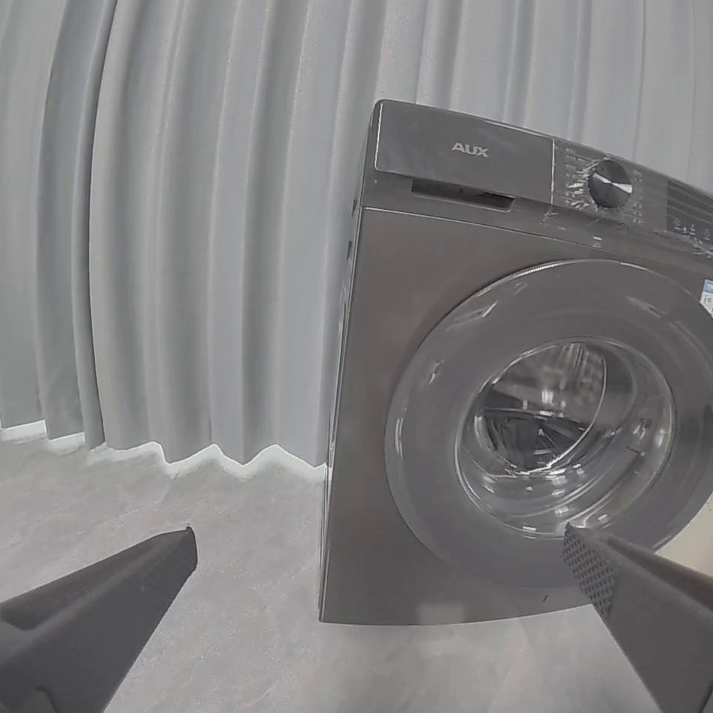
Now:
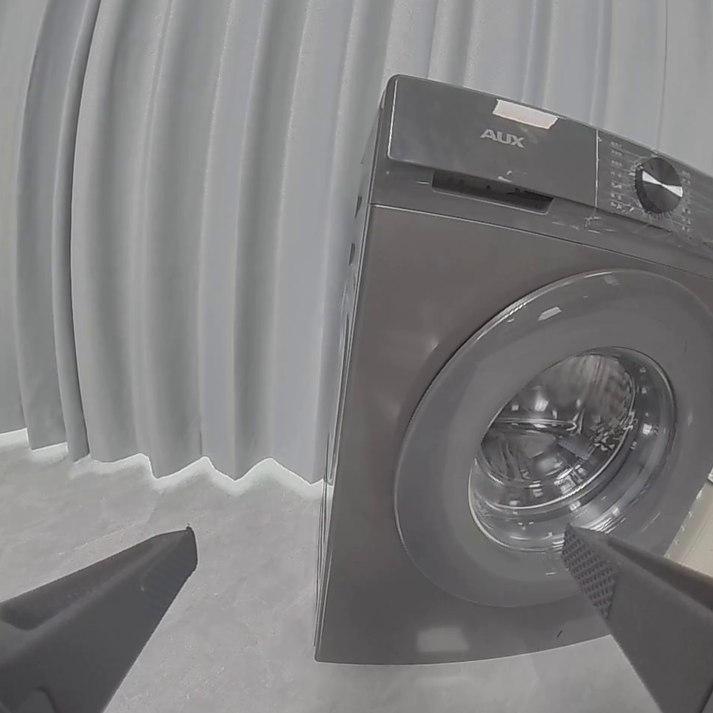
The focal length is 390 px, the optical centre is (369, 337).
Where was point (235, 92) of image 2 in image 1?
[240, 104]
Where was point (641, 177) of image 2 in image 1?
[593, 177]
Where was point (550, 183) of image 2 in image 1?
[512, 186]
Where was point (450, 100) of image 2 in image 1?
[425, 119]
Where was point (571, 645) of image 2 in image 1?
[558, 611]
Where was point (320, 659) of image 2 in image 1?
[323, 620]
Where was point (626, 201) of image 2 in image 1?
[579, 198]
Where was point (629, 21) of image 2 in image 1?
[608, 27]
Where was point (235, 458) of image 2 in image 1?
[243, 443]
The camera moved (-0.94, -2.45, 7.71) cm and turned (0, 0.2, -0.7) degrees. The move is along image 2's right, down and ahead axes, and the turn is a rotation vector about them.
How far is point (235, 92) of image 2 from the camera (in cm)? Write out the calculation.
Match in image 1: (240, 104)
Lens distortion: too large to triangulate
Estimated depth ~ 72.5 cm
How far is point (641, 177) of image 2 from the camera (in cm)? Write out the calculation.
Match in image 1: (593, 177)
Lens distortion: too large to triangulate
Estimated depth ~ 33.5 cm
